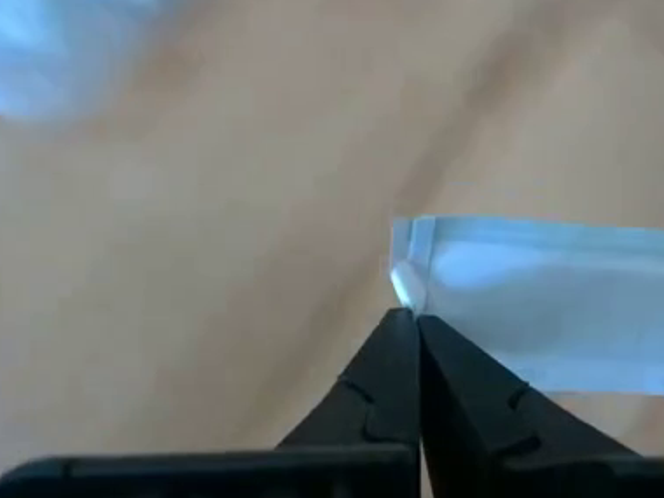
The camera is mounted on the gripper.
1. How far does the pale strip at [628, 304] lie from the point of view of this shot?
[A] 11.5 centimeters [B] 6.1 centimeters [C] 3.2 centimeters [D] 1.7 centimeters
[A]
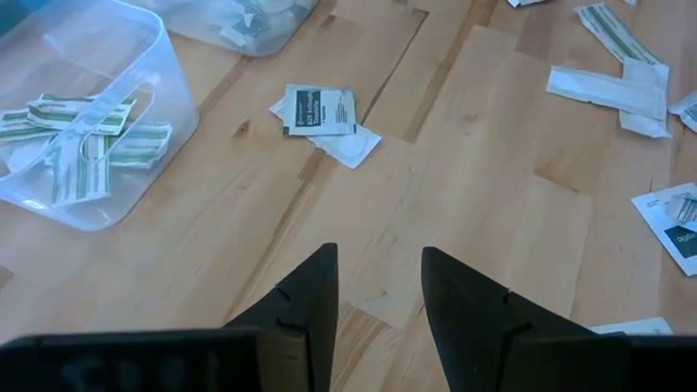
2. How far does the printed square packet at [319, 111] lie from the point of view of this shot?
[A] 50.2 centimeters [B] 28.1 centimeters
[B]
